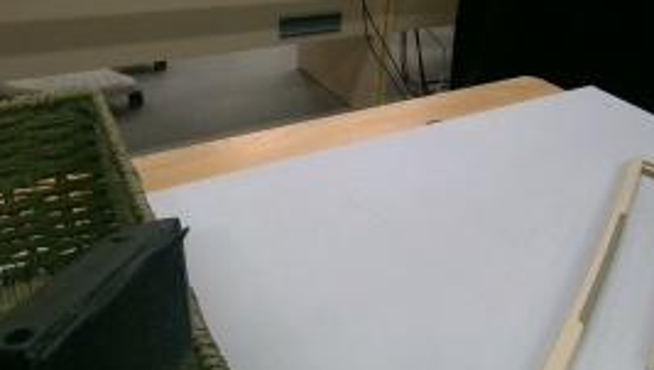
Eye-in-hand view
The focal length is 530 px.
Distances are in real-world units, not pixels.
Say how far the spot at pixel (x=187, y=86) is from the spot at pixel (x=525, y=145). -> 68.2 in.
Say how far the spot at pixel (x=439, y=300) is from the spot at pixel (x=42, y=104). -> 10.6 in.
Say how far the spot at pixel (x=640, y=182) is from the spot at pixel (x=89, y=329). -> 21.7 in.
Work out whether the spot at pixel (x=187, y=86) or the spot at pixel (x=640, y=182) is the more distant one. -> The spot at pixel (x=187, y=86).
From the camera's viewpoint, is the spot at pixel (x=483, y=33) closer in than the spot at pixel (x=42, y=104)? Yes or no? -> No.
